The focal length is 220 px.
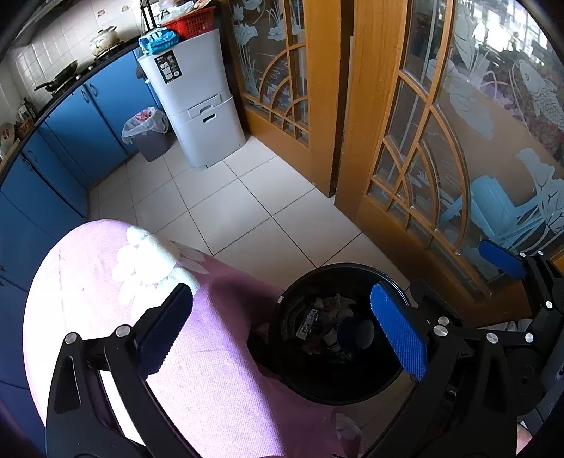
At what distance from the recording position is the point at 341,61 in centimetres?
40.4

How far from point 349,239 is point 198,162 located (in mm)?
834

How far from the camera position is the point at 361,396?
0.22 m

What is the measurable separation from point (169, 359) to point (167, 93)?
92.3 cm

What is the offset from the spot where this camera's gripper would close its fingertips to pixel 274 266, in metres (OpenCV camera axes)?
(-0.025, 0.112, 0.657)

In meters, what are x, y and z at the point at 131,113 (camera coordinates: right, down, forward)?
(-0.981, -0.738, 1.035)

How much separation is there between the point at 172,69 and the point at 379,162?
81.9cm

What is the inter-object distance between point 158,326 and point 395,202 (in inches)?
25.20

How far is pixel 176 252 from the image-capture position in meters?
0.21

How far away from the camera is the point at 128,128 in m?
1.01

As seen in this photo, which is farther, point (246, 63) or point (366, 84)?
point (246, 63)

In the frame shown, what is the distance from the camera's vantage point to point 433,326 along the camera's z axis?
0.06m

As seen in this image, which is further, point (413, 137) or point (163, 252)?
point (413, 137)

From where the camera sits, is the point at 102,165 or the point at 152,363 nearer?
the point at 152,363

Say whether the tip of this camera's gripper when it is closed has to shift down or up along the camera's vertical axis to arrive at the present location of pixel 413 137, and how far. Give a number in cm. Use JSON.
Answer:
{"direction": "up", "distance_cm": 23.3}

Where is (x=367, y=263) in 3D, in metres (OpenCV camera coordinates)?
(0.321, 0.137, 0.752)

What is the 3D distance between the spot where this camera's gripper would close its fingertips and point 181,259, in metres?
0.12

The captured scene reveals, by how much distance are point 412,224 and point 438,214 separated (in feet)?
0.35

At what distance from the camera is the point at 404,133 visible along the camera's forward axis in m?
0.41

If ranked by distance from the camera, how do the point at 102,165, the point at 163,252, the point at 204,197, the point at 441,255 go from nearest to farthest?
the point at 163,252 → the point at 441,255 → the point at 204,197 → the point at 102,165

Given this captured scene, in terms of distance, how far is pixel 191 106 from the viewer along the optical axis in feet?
2.60

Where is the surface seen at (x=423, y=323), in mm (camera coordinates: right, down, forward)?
(56, 38, 65)

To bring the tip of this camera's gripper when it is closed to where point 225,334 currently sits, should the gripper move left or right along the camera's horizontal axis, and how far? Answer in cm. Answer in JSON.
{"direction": "left", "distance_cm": 4.4}

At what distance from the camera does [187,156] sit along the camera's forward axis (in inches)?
40.32

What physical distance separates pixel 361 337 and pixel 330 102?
2.002 feet

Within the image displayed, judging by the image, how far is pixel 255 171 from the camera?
1.03m

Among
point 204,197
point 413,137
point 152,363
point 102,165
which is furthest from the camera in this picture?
point 102,165
